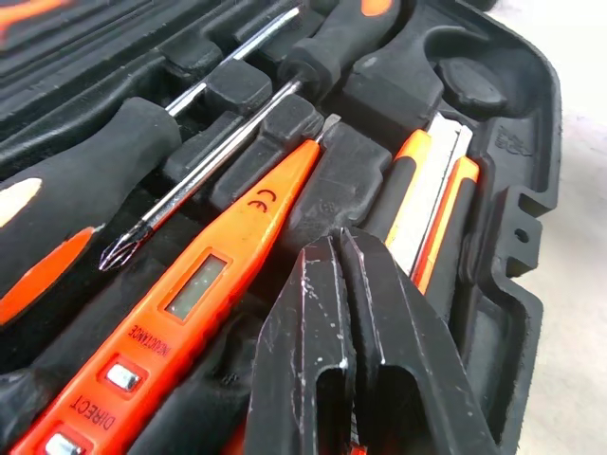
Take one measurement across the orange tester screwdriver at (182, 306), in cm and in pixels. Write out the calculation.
Actual size ≈ 1.7 cm
Endpoints: (156, 284), (214, 333)
Size in pixels = √((214 - 156)² + (333 - 284)²) = 76 px
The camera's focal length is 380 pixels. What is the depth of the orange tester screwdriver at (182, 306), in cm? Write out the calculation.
Depth = focal length · actual size / size in pixels = 380 · 1.7 / 76 = 8.5 cm
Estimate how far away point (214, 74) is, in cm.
11.8
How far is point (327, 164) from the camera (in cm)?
11.1
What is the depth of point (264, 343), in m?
0.06
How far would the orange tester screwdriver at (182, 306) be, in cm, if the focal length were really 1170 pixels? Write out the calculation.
Depth = focal length · actual size / size in pixels = 1170 · 1.7 / 76 = 26.2 cm
